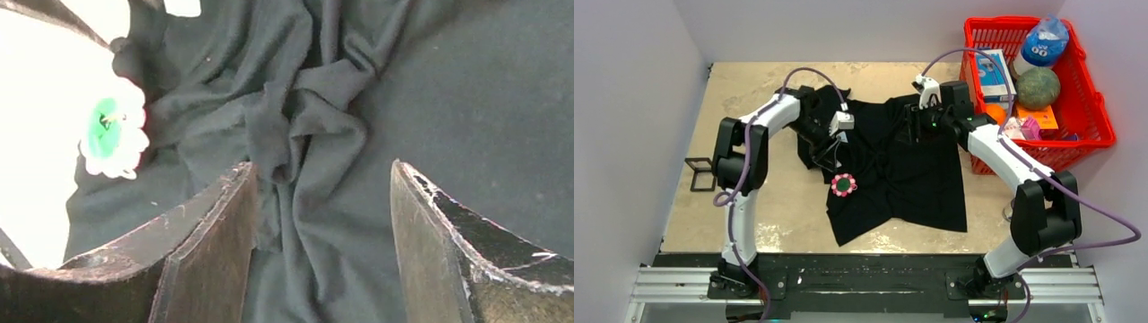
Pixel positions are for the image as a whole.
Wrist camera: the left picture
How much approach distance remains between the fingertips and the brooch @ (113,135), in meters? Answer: 0.099 meters
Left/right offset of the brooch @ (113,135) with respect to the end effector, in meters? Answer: left 0.132 meters
